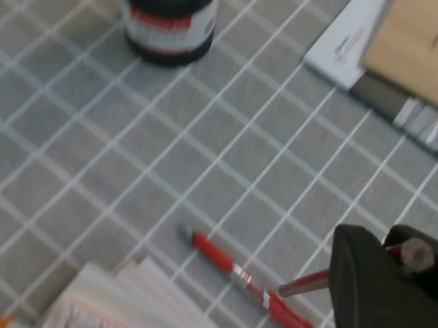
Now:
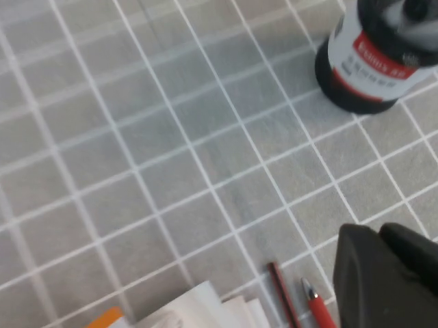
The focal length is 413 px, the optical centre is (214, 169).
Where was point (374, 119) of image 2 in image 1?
[199, 65]
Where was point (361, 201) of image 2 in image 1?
[210, 140]
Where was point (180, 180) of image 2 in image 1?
[40, 186]
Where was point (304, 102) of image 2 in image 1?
[131, 74]
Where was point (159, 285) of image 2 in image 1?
[54, 283]
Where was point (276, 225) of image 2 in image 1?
[142, 190]
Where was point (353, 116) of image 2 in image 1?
[180, 69]
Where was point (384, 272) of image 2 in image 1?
on the gripper
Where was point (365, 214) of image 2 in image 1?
[217, 149]
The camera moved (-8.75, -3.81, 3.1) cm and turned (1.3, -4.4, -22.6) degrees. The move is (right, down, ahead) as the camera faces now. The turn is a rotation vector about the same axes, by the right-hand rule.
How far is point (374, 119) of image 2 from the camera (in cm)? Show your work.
In image 1: (199, 65)
Lens distortion: small
With the camera's turn undone = (199, 65) rotated by (-1.3, 4.4, 22.6) degrees = (269, 83)
Shift in x = 269 − 374 = -105 px
Pixels from centre = 269 − 214 = 55 px
Depth = (focal length × move right − pixels from centre × move ahead) / shift = (413 × (-8.75) − 55 × 3.1) / (-105) = (-3613.75 − 170.5) / (-105) = -3784.25 / (-105) = 36.0 cm
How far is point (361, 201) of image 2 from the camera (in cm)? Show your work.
In image 1: (210, 140)
Lens distortion: small
With the camera's turn undone = (210, 140) rotated by (-1.3, 4.4, 22.6) degrees = (251, 156)
Shift in x = 251 − 361 = -110 px
Pixels from centre = 251 − 214 = 37 px
Depth = (focal length × move right − pixels from centre × move ahead) / shift = (413 × (-8.75) − 37 × 3.1) / (-110) = (-3613.75 − 114.7) / (-110) = -3728.45 / (-110) = 33.9 cm
